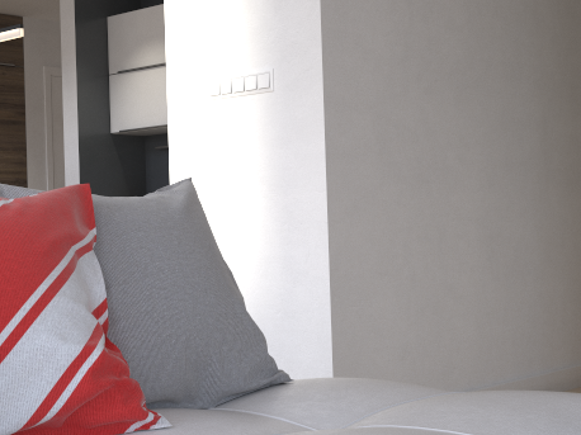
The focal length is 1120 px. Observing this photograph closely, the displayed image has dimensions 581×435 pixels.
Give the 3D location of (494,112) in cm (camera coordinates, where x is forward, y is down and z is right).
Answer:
(465, -43, 83)

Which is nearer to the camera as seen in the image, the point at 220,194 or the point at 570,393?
the point at 570,393

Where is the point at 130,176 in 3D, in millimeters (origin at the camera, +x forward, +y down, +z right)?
(7717, -280, -1108)

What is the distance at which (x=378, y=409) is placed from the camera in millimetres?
1978

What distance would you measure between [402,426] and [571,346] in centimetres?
352

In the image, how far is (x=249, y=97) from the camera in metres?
3.99

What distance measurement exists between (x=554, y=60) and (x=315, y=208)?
1.81 meters

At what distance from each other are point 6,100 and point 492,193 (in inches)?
198

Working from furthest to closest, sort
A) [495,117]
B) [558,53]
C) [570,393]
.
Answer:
[558,53], [495,117], [570,393]

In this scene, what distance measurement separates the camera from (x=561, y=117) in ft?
16.8

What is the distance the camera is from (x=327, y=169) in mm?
3787

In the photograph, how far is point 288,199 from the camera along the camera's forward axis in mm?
3885

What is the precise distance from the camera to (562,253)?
5079 millimetres

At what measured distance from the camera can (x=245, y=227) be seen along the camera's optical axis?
158 inches

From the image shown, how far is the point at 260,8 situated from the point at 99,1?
3.86 metres

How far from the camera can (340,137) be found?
3.85 m

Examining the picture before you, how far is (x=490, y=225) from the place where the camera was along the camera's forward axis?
4.60 metres

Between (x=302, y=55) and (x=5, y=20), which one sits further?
(x=5, y=20)

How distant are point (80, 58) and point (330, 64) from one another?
394cm

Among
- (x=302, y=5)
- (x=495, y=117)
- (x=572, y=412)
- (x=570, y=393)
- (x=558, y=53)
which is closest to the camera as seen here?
(x=572, y=412)

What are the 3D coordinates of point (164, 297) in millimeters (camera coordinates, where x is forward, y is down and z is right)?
(1963, 140, -221)

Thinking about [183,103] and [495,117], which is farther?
[495,117]

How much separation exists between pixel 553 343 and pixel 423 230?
1.12 m
